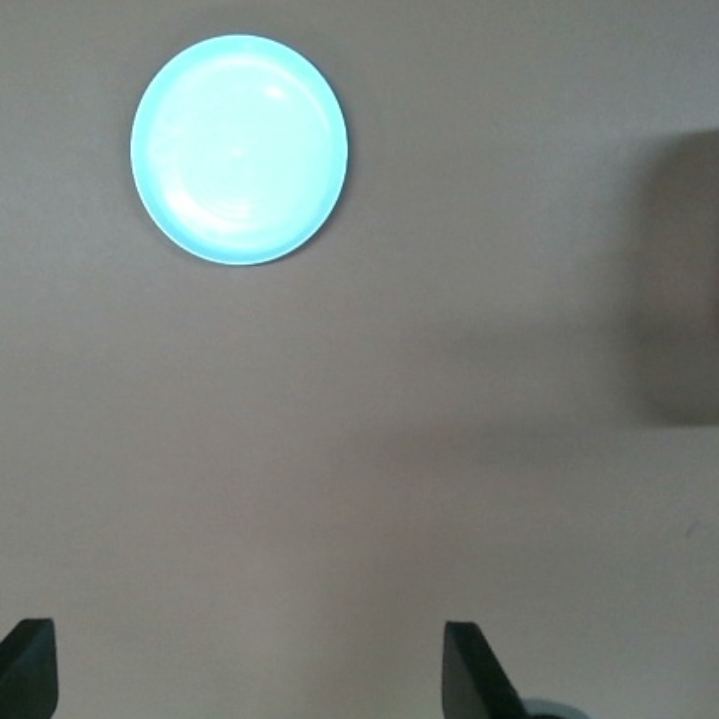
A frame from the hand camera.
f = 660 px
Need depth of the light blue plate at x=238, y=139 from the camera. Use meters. 0.57 m
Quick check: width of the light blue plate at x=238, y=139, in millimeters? 184 mm
